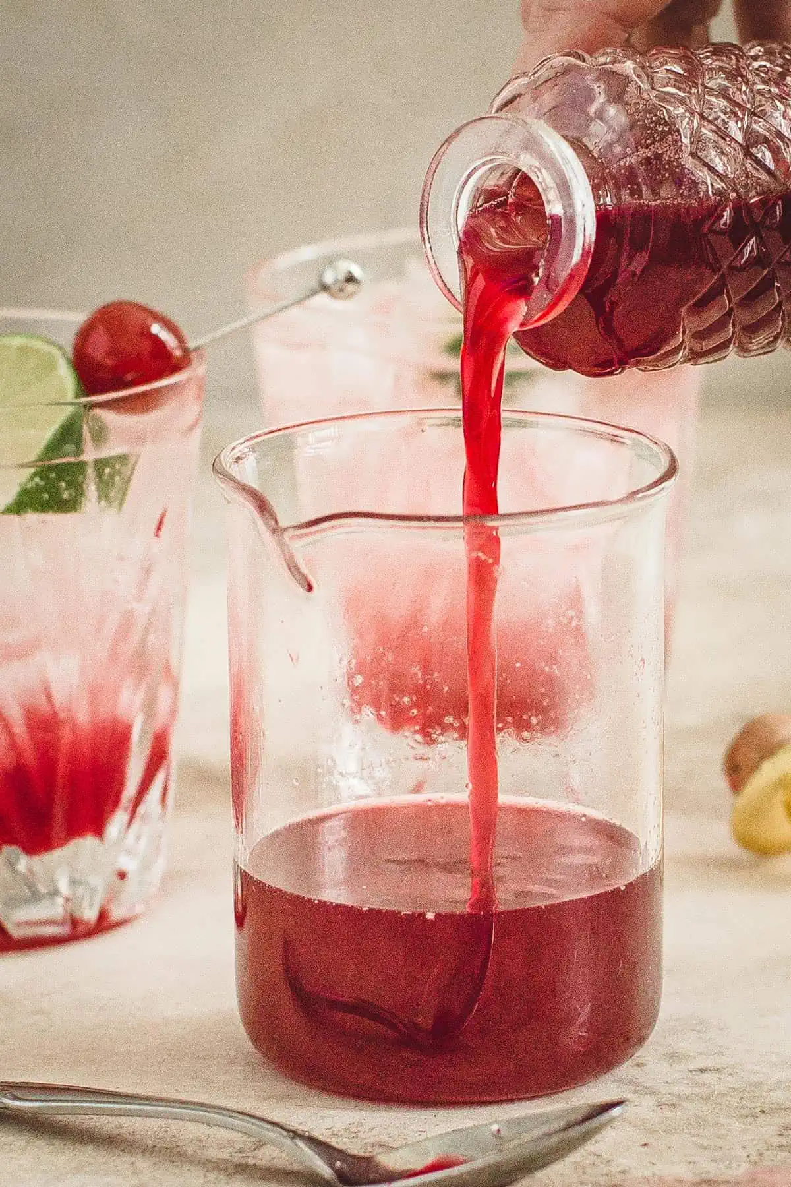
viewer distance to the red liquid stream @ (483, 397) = 18.9 inches
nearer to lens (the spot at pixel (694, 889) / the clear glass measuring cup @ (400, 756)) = the clear glass measuring cup @ (400, 756)
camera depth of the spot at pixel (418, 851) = 19.0 inches
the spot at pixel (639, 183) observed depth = 19.0 inches
